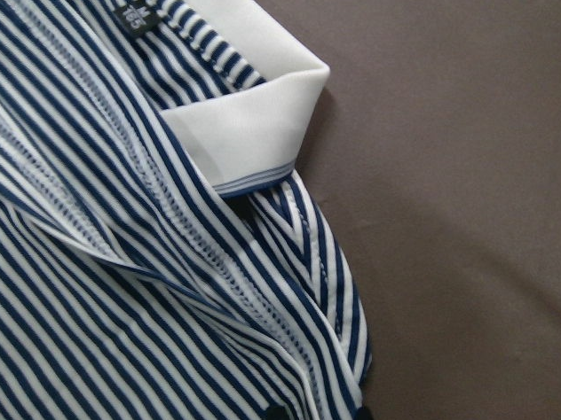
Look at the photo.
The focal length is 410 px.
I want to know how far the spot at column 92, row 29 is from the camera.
169 millimetres
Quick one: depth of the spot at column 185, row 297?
156 millimetres
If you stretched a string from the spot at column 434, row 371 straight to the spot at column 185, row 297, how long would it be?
97 millimetres
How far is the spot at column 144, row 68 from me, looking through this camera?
168 millimetres
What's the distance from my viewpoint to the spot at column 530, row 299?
150 millimetres
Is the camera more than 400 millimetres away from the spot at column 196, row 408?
Nope
